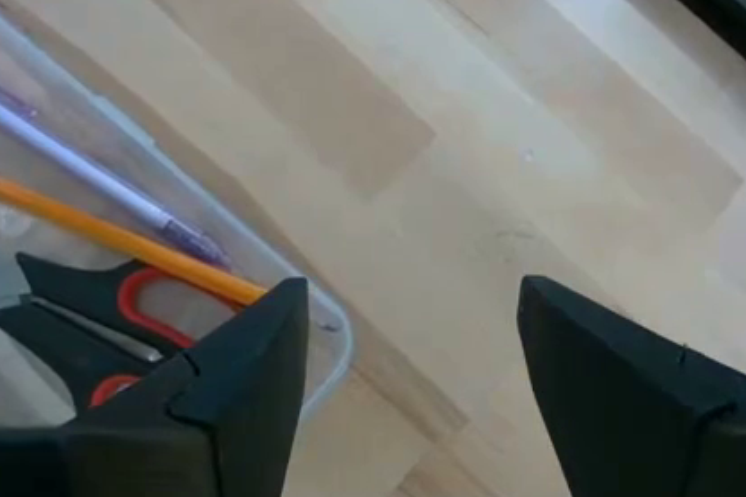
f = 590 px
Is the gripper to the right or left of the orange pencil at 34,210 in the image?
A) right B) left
A

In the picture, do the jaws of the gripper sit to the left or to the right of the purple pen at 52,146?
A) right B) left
A

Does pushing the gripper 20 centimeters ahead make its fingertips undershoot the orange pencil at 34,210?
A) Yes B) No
B

